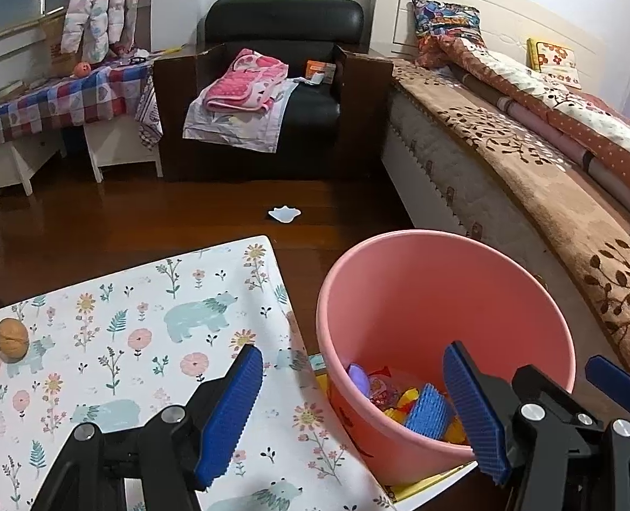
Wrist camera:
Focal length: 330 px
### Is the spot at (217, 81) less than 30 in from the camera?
No.

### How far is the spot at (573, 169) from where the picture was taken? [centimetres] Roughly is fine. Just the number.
57

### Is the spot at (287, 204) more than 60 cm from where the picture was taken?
Yes.

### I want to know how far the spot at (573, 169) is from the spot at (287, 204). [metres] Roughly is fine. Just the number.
0.97

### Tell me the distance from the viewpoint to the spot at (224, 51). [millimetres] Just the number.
1314

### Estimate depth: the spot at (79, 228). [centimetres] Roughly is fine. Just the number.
113

